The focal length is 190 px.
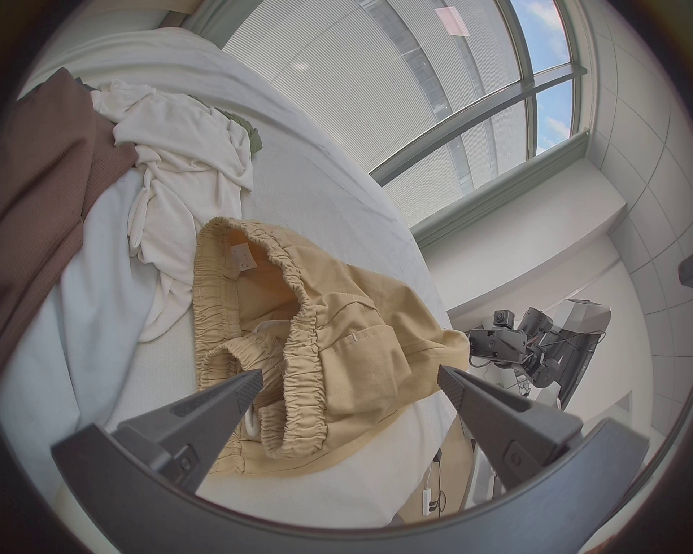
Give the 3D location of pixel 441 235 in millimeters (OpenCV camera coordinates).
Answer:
(1031, -449, 1853)

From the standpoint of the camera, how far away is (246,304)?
15.7 centimetres

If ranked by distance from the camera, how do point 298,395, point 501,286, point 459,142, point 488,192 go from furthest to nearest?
point 501,286
point 488,192
point 459,142
point 298,395

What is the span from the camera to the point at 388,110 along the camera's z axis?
956 mm

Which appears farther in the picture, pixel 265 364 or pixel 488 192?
pixel 488 192

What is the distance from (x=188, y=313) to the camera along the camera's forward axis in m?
0.121

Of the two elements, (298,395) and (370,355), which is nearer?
(298,395)

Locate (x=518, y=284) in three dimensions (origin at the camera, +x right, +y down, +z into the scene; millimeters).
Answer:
(1999, 89, 1690)

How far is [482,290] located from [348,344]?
207.0cm

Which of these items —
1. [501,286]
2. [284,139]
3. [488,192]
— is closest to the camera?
[284,139]

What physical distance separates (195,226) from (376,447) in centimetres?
32.6

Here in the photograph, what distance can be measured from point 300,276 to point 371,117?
1.356 m

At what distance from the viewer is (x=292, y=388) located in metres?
0.101

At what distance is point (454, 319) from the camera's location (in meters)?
2.203

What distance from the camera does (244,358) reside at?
0.359 ft

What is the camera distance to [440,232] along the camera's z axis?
1.821m

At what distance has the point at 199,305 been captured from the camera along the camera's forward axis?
0.123m

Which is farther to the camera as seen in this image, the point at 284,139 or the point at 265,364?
the point at 284,139

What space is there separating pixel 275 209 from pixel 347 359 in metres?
0.238

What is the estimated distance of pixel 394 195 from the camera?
151.1 centimetres

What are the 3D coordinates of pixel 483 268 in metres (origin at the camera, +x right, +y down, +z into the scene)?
(1.420, -0.085, 1.668)

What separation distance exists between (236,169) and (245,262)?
4.86 inches

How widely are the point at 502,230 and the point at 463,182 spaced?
685 millimetres
